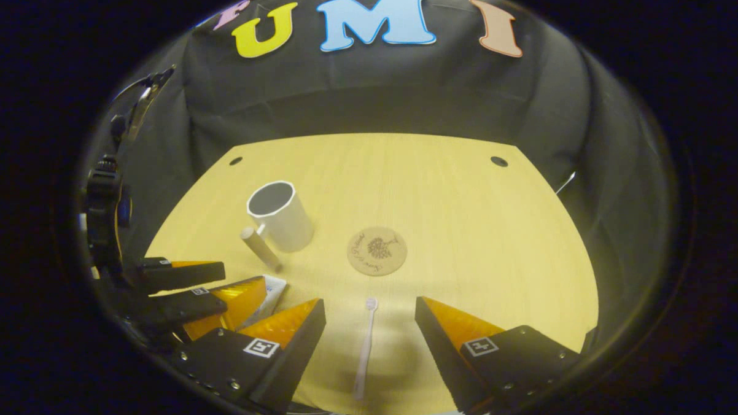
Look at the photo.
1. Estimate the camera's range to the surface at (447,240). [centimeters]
31.5 cm
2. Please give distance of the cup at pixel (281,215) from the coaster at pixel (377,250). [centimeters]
16.1 cm
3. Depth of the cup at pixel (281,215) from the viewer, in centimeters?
25.5 cm
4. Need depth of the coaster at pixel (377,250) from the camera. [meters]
0.310 m
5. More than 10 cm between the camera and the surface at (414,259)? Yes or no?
yes
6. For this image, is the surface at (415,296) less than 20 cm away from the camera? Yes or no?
no
